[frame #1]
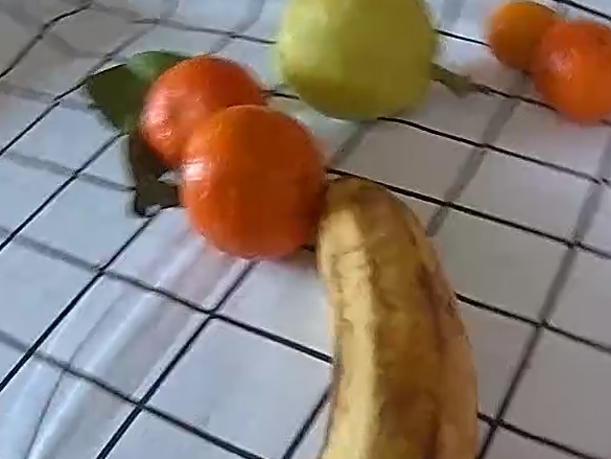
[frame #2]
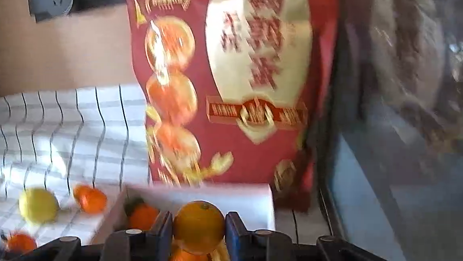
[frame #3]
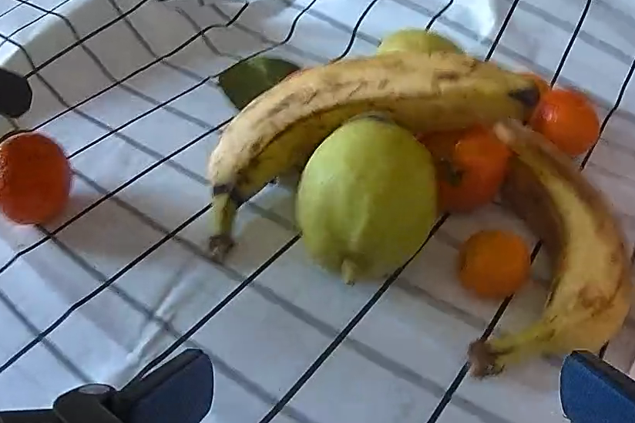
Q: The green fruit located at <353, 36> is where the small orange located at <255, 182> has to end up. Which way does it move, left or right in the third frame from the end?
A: right
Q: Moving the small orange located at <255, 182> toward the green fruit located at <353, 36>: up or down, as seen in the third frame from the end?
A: up
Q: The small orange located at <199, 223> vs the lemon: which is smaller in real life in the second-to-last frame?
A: the small orange
